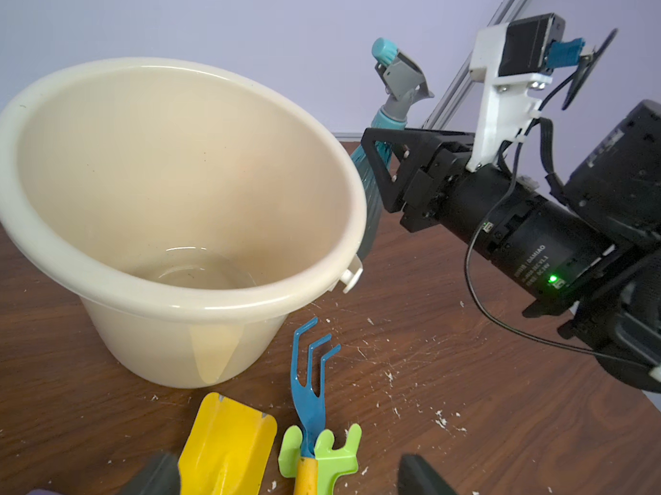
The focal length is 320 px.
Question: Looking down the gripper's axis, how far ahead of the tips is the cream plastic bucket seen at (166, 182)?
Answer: Approx. 24 cm

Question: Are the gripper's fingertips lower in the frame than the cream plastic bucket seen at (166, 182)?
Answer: Yes

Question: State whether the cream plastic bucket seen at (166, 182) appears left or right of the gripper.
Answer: Left

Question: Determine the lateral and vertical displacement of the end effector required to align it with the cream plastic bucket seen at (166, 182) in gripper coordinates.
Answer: Left 11 cm; up 2 cm

